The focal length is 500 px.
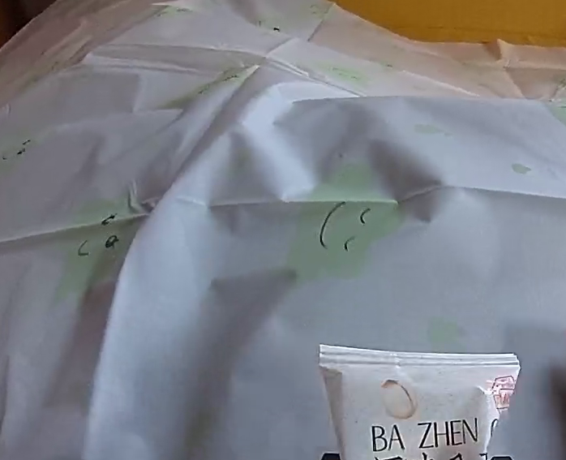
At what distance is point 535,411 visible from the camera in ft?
0.444

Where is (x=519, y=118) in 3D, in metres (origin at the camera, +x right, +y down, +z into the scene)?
(0.115, -0.061, 0.230)

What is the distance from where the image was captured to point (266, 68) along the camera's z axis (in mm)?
336

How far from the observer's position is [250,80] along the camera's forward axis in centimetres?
31.6

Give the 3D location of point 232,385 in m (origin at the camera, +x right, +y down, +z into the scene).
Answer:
(-0.019, 0.052, 0.165)

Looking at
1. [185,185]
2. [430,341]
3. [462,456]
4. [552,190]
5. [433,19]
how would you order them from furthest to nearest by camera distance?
[433,19], [185,185], [552,190], [430,341], [462,456]

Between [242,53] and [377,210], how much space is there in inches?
8.49

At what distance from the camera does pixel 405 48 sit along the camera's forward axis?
62.0cm

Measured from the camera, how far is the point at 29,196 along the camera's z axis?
11.35 inches

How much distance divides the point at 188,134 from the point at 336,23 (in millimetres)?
415

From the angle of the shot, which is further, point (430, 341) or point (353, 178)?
point (353, 178)

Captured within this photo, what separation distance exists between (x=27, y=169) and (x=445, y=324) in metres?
0.291

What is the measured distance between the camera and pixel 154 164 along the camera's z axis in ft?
0.858

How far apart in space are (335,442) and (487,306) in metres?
0.072

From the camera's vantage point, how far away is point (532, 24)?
63.8cm

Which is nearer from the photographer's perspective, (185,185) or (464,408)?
(464,408)

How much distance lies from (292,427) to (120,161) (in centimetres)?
18.9

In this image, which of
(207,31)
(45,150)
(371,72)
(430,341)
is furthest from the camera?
(371,72)

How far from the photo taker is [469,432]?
10.7cm

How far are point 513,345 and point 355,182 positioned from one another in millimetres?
98

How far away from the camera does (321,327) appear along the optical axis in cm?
17.0

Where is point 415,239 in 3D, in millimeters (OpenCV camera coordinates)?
(49, 3, 182)

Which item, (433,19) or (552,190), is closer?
(552,190)
